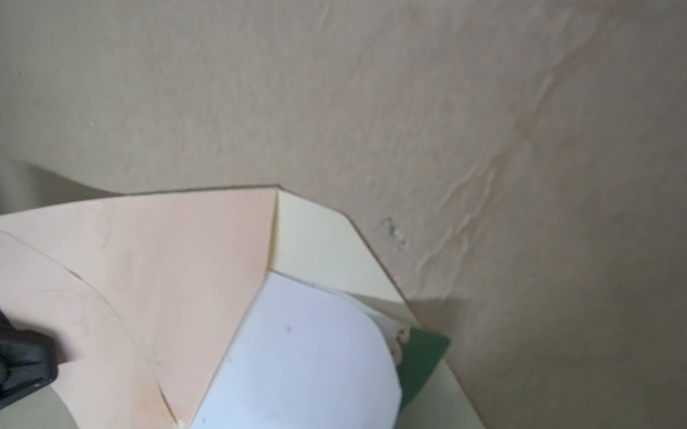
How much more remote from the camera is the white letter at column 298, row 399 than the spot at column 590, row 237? about 3.5 centimetres
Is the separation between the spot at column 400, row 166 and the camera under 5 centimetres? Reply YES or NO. NO
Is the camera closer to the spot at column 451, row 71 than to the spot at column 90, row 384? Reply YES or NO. YES
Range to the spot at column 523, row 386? about 7.0 centimetres
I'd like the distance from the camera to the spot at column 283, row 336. about 9.5 centimetres
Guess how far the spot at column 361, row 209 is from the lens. about 8.1 centimetres
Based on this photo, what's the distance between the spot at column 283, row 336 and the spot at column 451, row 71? about 6.7 centimetres
